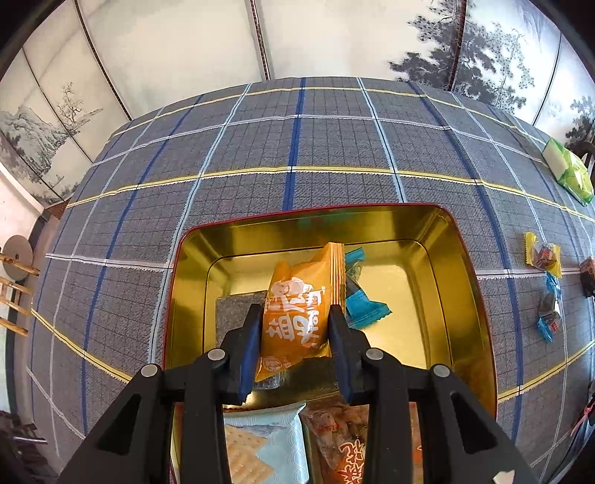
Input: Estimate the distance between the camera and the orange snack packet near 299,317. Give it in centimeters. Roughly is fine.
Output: 10 cm
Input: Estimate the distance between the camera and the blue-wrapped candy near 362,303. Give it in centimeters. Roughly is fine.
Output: 13 cm
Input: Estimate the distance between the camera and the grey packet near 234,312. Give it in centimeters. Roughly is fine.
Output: 13 cm
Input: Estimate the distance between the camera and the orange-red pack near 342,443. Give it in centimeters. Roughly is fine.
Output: 9 cm
